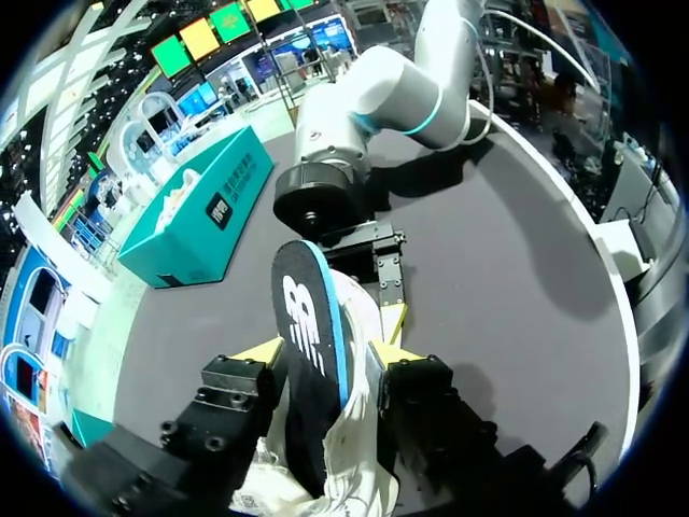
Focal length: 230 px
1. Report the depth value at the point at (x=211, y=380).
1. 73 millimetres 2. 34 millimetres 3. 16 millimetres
1.
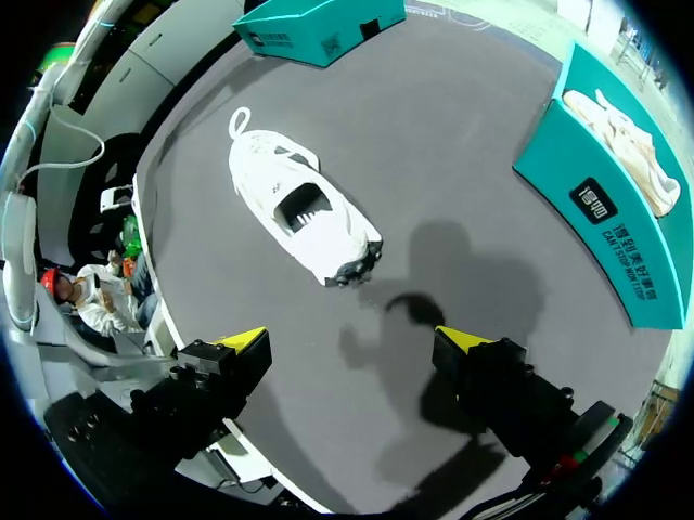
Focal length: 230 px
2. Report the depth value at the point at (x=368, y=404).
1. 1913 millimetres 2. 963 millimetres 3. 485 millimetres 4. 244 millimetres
4.
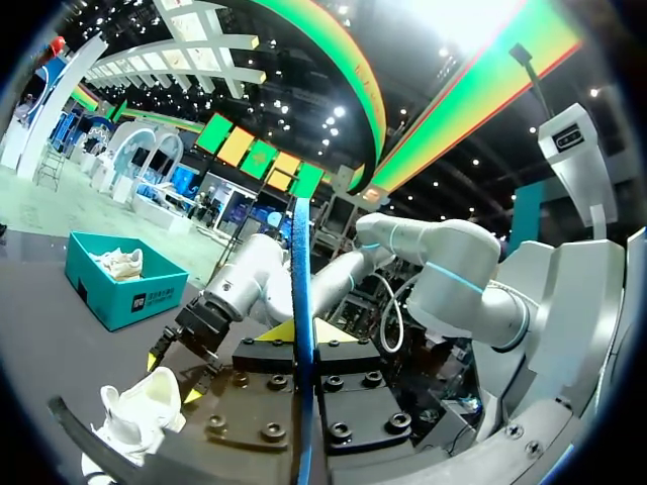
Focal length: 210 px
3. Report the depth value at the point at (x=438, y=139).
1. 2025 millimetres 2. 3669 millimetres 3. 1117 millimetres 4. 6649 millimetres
2.
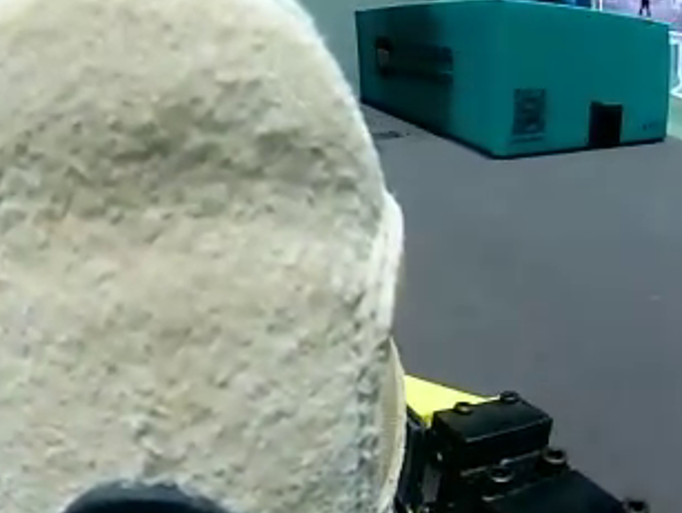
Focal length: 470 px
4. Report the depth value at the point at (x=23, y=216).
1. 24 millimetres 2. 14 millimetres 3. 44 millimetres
3.
